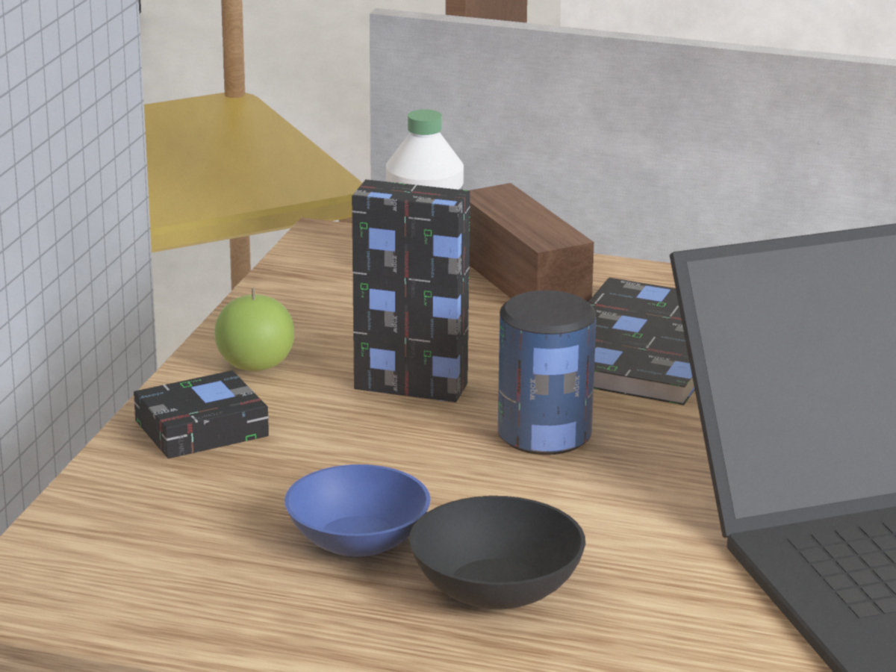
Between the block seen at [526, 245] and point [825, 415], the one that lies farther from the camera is the block seen at [526, 245].
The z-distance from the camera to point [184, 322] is 12 feet.
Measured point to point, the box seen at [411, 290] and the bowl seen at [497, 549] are 1 foot apart.
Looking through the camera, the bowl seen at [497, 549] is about 5 feet away.
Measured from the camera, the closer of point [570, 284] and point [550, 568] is point [550, 568].
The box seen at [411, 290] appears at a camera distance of 6 feet.
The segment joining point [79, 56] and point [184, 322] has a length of 5 feet.
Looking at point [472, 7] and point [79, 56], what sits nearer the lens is point [79, 56].
